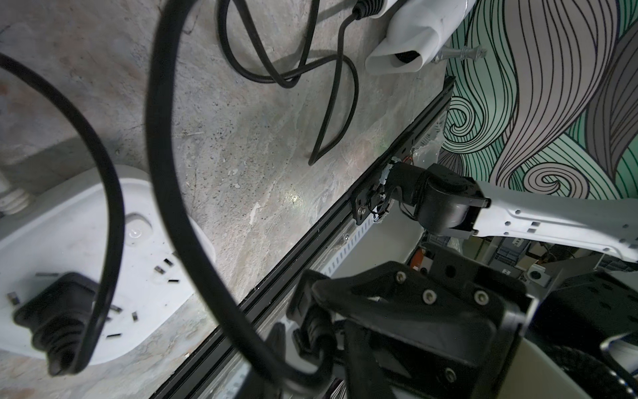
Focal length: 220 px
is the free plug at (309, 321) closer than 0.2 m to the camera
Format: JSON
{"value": true}
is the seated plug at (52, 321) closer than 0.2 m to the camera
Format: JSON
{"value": true}
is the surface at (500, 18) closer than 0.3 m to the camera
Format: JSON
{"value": false}
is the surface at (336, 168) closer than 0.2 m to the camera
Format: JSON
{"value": false}
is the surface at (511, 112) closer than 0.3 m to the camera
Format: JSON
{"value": false}
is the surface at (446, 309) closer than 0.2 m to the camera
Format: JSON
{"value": true}
